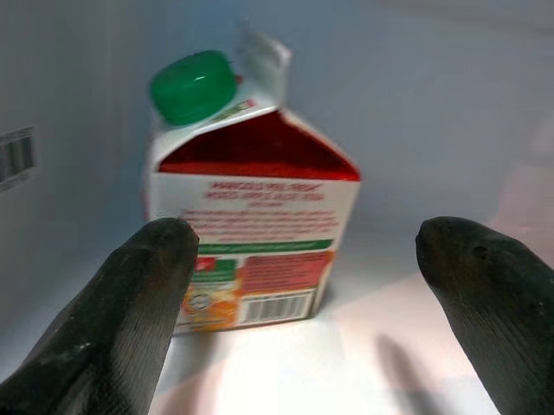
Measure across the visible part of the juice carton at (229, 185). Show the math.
Real size ≈ 6.4 cm
Endpoints: (147, 206), (348, 157)
Size in pixels = √((348 - 147)² + (206 - 157)²) = 207 px
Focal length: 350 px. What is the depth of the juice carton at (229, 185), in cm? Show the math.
Distance = focal length · real size / size in pixels = 350 · 6.4 / 207 = 10.8 cm
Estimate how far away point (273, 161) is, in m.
0.105
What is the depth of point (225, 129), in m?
0.100
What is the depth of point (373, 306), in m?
0.172
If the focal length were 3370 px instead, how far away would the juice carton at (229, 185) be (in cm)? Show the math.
Distance = focal length · real size / size in pixels = 3370 · 6.4 / 207 = 104.2 cm
